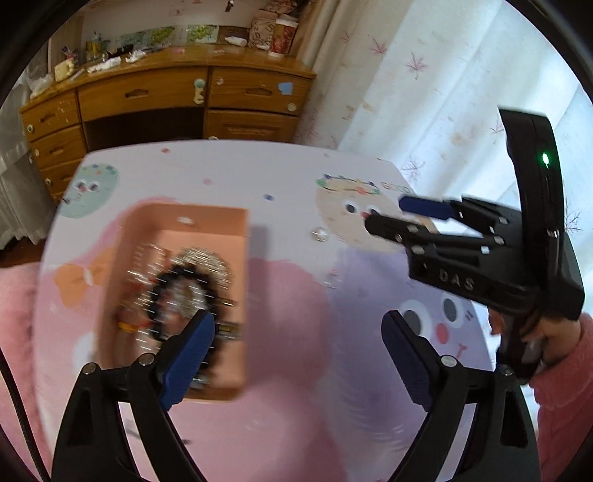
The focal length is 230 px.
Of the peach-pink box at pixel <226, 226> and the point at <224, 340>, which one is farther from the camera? the peach-pink box at pixel <226, 226>
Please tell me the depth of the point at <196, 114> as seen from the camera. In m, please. 0.621 m
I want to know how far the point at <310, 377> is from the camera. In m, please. 0.199 m
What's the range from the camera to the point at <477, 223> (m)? 0.143 m
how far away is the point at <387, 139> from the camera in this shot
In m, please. 0.482 m
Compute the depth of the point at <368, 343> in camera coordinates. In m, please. 0.235 m
